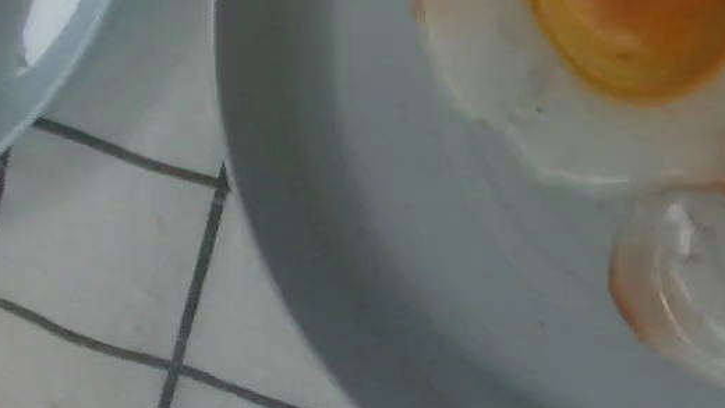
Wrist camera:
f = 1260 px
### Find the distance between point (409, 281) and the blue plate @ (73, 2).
3.5 inches.

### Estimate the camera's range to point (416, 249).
9.7 inches.

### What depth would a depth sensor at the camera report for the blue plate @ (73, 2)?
10.4 inches.

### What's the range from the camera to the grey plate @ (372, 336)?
9.7 inches.

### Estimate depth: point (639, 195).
8.9 inches.

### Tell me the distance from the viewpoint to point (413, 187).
9.6 inches.

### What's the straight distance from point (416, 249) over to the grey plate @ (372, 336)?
0.7 inches.

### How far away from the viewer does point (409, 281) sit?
9.7 inches.

